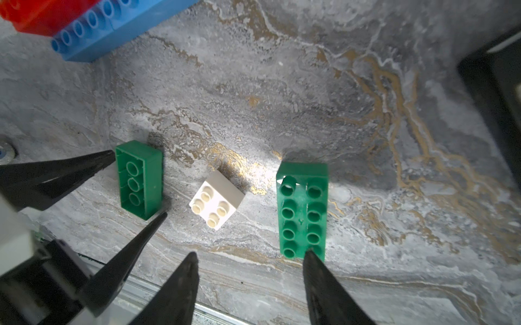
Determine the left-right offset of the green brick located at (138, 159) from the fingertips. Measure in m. left: 0.103 metres
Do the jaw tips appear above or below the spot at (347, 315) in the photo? above
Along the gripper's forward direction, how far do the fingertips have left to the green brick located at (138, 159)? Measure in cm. 8.3 centimetres
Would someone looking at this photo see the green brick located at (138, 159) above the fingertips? yes
